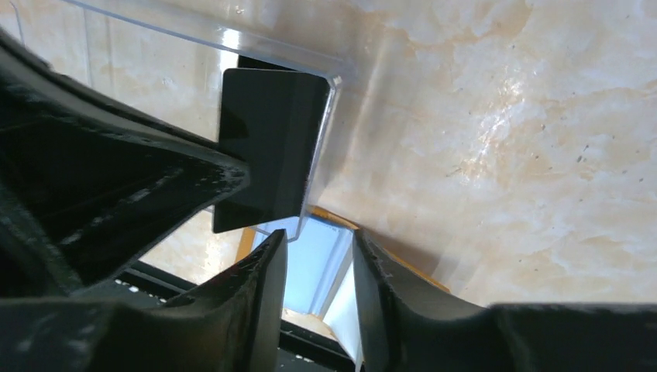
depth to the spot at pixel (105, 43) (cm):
23.3
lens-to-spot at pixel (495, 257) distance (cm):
23.1
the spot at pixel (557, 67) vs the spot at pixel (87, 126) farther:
spot at pixel (557, 67)
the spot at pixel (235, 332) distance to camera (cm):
6.4
